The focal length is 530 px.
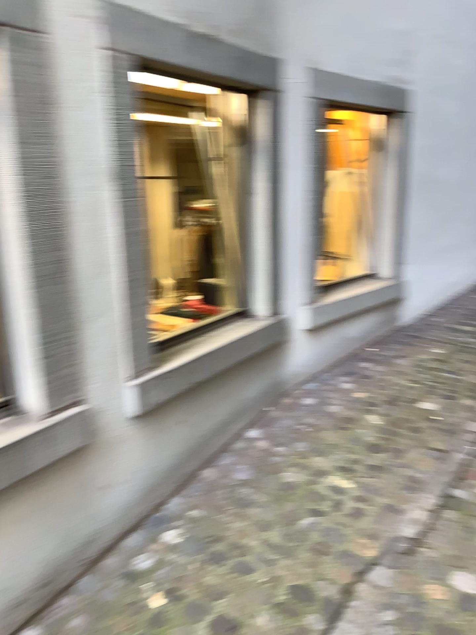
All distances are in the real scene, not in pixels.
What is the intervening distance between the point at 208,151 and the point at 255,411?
1430 millimetres

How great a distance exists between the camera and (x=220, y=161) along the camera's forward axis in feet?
8.95

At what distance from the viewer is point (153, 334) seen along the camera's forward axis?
2.50m

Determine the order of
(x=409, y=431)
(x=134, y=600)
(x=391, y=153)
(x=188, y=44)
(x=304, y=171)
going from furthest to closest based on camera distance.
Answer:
(x=391, y=153) > (x=304, y=171) > (x=409, y=431) > (x=188, y=44) > (x=134, y=600)

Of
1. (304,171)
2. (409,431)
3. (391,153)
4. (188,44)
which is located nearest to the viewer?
(188,44)

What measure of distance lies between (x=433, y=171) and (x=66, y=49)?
3570mm

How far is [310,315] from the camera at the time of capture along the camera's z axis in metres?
3.37

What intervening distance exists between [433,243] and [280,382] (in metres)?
2.27

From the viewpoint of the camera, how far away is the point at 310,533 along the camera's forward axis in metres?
2.02

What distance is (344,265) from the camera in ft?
13.2

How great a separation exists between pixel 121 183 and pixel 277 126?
1244 mm

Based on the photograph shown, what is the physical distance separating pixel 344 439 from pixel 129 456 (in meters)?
1.08

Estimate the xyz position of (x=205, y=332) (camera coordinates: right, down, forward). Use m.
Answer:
(-0.16, 0.11, 2.66)

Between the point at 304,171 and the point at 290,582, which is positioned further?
the point at 304,171

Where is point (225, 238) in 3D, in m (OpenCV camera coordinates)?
(-0.06, -0.38, 2.80)

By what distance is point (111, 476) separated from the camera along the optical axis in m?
2.06

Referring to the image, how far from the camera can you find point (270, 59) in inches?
108

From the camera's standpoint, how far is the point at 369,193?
12.5 feet

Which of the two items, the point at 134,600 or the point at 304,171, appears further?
the point at 304,171

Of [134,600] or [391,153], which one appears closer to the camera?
[134,600]

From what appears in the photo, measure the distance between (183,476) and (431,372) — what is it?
1.70m

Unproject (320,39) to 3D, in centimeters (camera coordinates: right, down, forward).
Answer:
(48, -156, 306)

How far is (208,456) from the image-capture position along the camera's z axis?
2.55 meters
